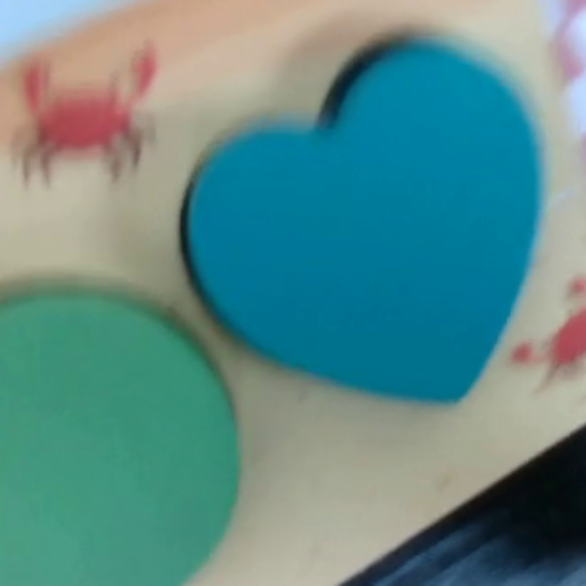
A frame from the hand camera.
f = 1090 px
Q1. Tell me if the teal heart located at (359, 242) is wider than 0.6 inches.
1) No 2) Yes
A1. 2

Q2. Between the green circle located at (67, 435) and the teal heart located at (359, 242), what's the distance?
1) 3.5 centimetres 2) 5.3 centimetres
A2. 1

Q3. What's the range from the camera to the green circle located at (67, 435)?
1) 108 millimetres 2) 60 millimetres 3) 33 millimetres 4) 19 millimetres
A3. 1

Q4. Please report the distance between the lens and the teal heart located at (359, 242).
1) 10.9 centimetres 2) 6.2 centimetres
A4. 1

